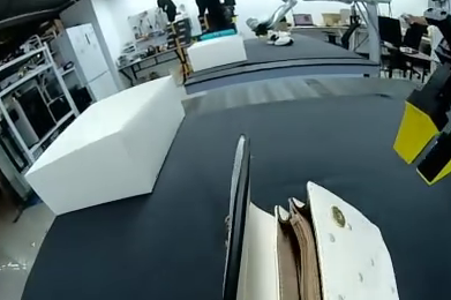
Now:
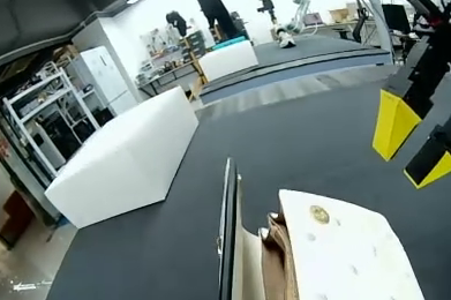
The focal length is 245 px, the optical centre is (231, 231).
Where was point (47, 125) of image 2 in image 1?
[24, 101]
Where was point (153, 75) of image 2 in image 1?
[135, 58]
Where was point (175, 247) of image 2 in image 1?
[164, 242]
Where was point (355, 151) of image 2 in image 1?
[343, 162]
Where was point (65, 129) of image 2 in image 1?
[41, 107]
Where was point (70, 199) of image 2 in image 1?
[54, 182]
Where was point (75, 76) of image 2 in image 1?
[57, 52]
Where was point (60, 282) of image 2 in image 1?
[38, 270]
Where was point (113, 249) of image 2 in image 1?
[95, 239]
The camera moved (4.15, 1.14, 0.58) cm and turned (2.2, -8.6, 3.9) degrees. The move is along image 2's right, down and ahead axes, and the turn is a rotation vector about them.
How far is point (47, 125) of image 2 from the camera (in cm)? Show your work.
In image 1: (24, 101)
Lens distortion: too large to triangulate
Estimated depth ≈ 261.5 cm
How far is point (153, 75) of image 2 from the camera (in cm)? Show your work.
In image 1: (135, 58)
Lens distortion: too large to triangulate
Estimated depth ≈ 445.6 cm
